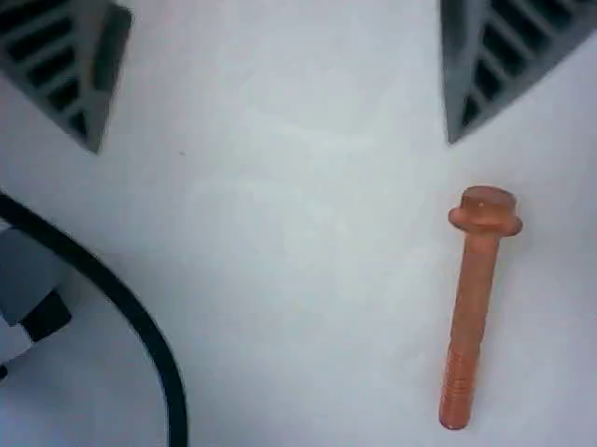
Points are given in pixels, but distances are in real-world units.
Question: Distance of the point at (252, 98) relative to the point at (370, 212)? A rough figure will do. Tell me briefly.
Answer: 88 millimeters

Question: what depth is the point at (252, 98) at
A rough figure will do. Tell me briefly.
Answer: About 225 millimeters.

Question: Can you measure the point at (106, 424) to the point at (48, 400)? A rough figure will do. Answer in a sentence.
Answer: The distance is about 34 millimeters.

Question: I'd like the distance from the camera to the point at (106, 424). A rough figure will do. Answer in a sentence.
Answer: It's 221 millimeters away.

